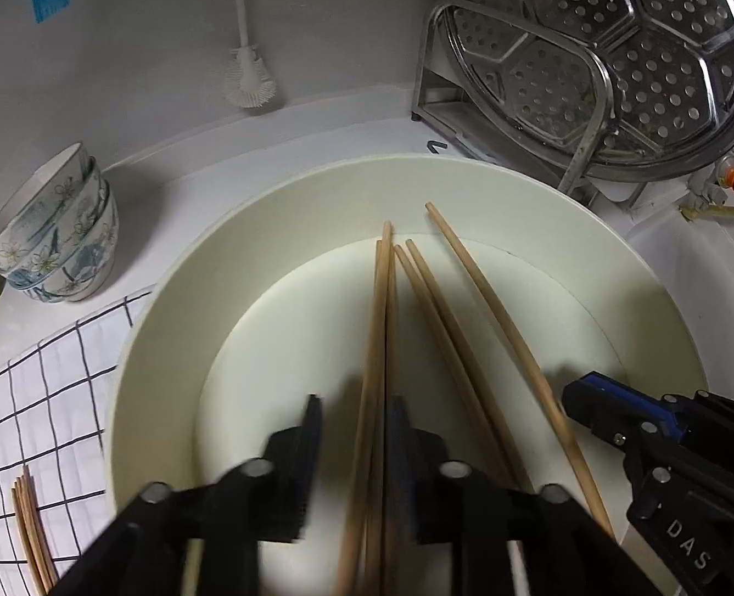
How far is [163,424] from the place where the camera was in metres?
0.118

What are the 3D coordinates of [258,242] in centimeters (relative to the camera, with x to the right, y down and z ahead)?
(-5.5, -2.9, 16.4)

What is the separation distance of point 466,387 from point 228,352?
0.409ft

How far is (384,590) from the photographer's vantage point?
10.4 cm

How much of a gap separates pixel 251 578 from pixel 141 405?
3.74 inches

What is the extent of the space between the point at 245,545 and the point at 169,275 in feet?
0.366

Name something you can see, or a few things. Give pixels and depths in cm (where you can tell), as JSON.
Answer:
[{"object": "large cream basin", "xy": [158, 348], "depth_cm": 12.0}, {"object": "perforated steamer tray", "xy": [631, 52]}, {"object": "white brush", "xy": [249, 79], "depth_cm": 24.4}]

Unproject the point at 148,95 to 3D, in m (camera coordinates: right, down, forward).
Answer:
(-0.193, -0.189, 0.214)

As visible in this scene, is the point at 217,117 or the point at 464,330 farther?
the point at 217,117

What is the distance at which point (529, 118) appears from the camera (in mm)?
240

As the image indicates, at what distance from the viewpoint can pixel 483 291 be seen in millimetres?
194

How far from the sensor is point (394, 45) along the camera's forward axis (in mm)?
291

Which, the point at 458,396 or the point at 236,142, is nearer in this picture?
the point at 458,396

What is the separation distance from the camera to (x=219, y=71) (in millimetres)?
235

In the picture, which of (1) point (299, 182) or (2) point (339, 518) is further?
(1) point (299, 182)

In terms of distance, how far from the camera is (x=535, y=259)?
209 millimetres

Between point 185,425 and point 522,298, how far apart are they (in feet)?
0.674

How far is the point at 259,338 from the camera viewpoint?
0.563 ft
